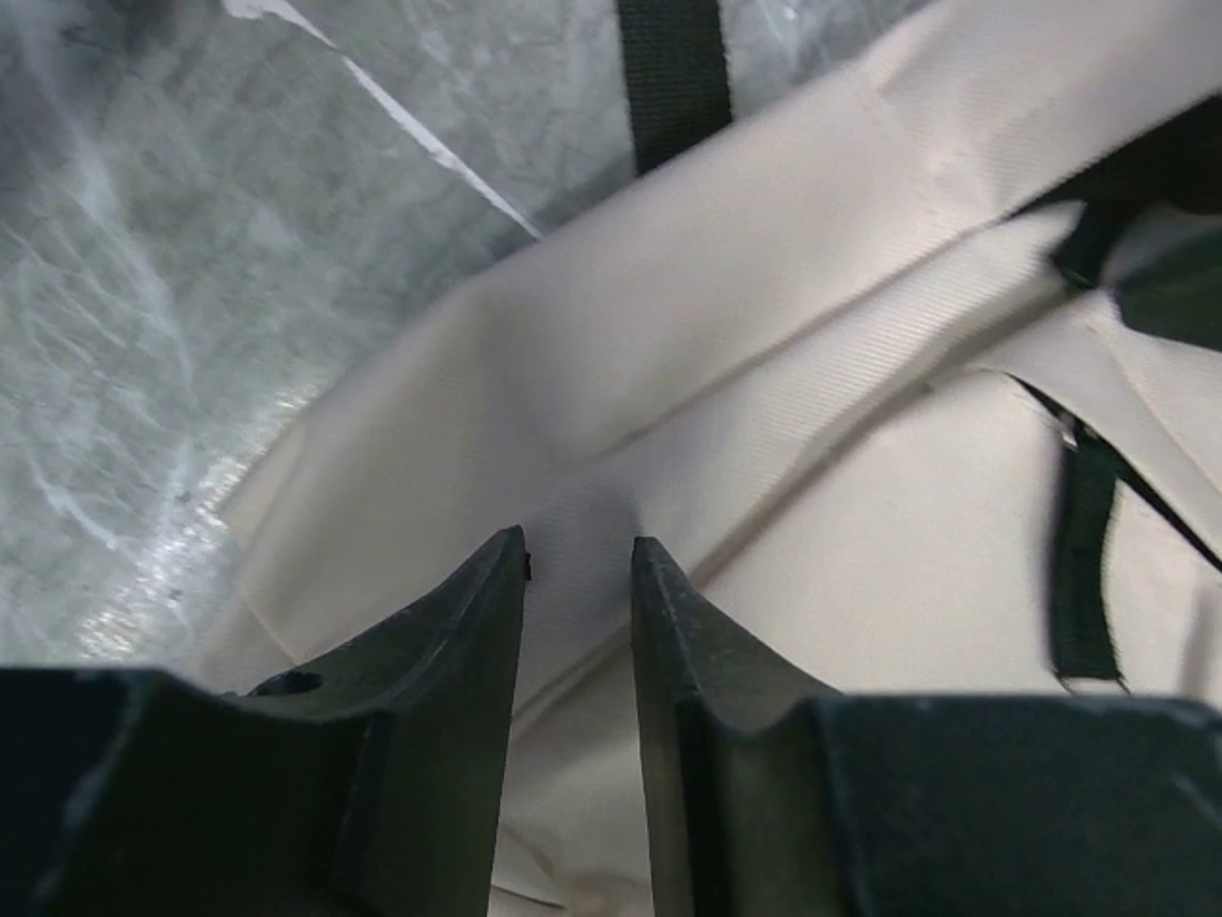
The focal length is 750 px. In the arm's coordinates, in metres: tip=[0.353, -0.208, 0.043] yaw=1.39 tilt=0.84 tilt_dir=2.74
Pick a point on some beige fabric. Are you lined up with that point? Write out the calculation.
Beige fabric: at (697, 371)
Where the gripper would land if lowered straight down: (576, 550)
Gap right in the image: about 0.026 m
Gap up in the image: about 0.037 m
Image right, in the arm's axes = (cos(yaw), sin(yaw)) = (cos(1.39), sin(1.39)) = (0.180, 0.984)
Image up, in the arm's axes = (-sin(yaw), cos(yaw)) = (-0.984, 0.180)
Move = gap right * image right + gap up * image up = 0.026 * (0.180, 0.984) + 0.037 * (-0.984, 0.180) = (-0.032, 0.032) m
Target = tip + move = (0.353, -0.208) + (-0.032, 0.032) = (0.321, -0.176) m
Distance to move = sqrt((-0.032)^2 + 0.032^2) = 0.045 m
Lined up (within 0.02 m)? 0.045 >= 0.02, so no
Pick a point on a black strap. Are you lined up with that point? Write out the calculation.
Black strap: at (676, 77)
Where the gripper would land if lowered straight down: (576, 550)
Gap right in the image: about 0.028 m
Gap up in the image: about 0.108 m
Image right, in the arm's axes = (cos(yaw), sin(yaw)) = (cos(1.39), sin(1.39)) = (0.180, 0.984)
Image up, in the arm's axes = (-sin(yaw), cos(yaw)) = (-0.984, 0.180)
Move = gap right * image right + gap up * image up = 0.028 * (0.180, 0.984) + 0.108 * (-0.984, 0.180) = (-0.101, 0.047) m
Target = tip + move = (0.353, -0.208) + (-0.101, 0.047) = (0.252, -0.161) m
Distance to move = sqrt((-0.101)^2 + 0.047^2) = 0.111 m
Lined up (within 0.02 m)? 0.111 >= 0.02, so no
